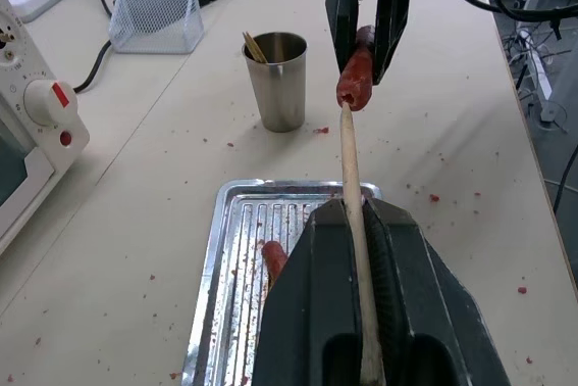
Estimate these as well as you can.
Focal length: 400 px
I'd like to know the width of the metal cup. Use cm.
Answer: 5.0
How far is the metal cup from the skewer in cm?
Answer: 27.0
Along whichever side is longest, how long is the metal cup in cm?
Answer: 9.4
